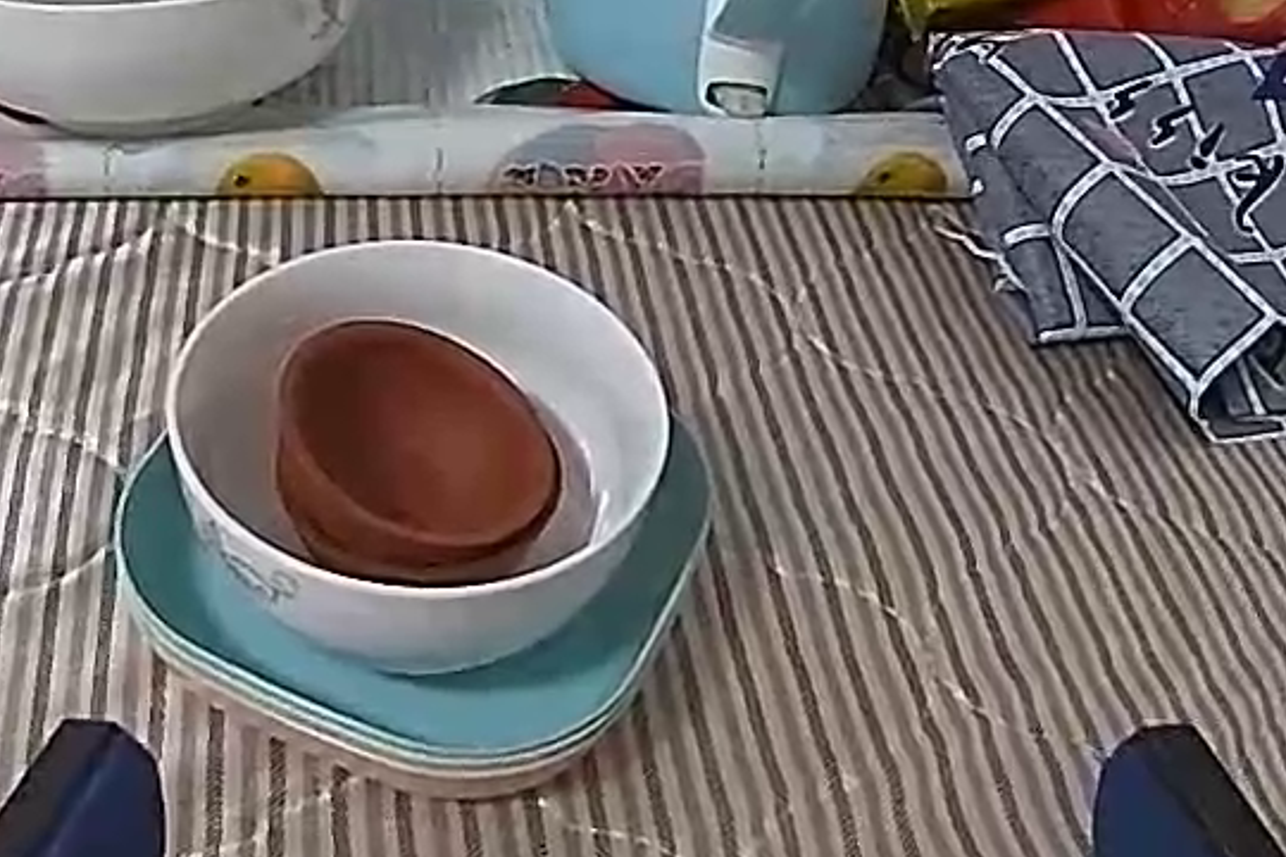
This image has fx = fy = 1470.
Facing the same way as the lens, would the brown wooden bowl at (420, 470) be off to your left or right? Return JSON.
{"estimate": "left"}

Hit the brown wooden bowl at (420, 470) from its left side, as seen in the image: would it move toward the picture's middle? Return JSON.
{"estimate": "yes"}

